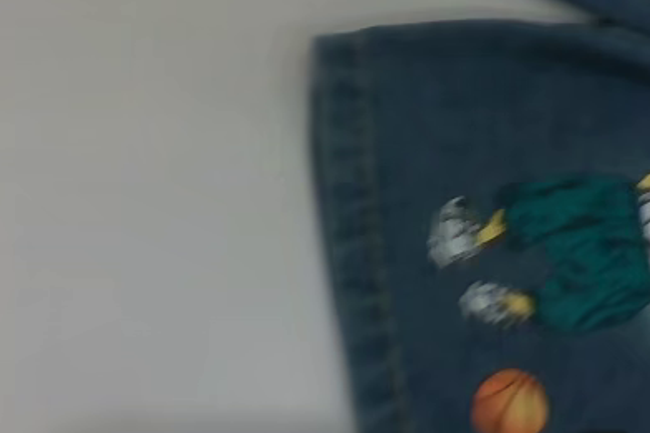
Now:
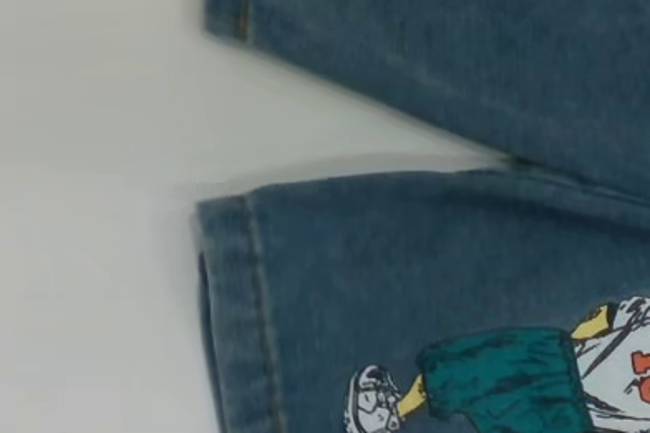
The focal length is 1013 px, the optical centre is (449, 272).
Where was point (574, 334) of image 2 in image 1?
[642, 183]
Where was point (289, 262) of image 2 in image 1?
[388, 98]
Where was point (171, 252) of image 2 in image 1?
[282, 83]
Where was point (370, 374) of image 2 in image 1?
[457, 203]
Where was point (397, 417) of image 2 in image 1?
[477, 244]
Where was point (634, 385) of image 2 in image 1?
out of view
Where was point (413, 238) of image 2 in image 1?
[501, 84]
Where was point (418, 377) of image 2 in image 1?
[499, 210]
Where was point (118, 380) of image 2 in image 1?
[234, 191]
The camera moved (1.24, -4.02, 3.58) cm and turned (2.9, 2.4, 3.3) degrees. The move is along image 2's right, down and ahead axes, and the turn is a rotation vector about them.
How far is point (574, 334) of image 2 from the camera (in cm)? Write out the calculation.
Same point in image 1: (642, 183)
Lens distortion: small
Without the rotation = (642, 183) rotated by (-2.9, -2.4, -3.3) degrees = (594, 225)
Parallax in y = 225 - 334 = -109 px
Pixels from centre = 225 - 272 = -47 px
Depth = (focal length · move down - pixels from centre · move ahead) / parallax = (1013 · (-4.02) - (-47) · 3.58) / (-109) = (-4072.26 - (-168.26)) / (-109) = -3904 / (-109) = 35.8 cm
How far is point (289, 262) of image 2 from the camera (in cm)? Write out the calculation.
Same point in image 1: (388, 98)
Lens distortion: small
Without the rotation = (388, 98) rotated by (-2.9, -2.4, -3.3) degrees = (337, 155)
Parallax in y = 155 - 262 = -107 px
Pixels from centre = 155 - 272 = -117 px
Depth = (focal length · move down - pixels from centre · move ahead) / parallax = (1013 · (-4.02) - (-117) · 3.58) / (-107) = (-4072.26 - (-418.86)) / (-107) = -3653.4 / (-107) = 34.1 cm
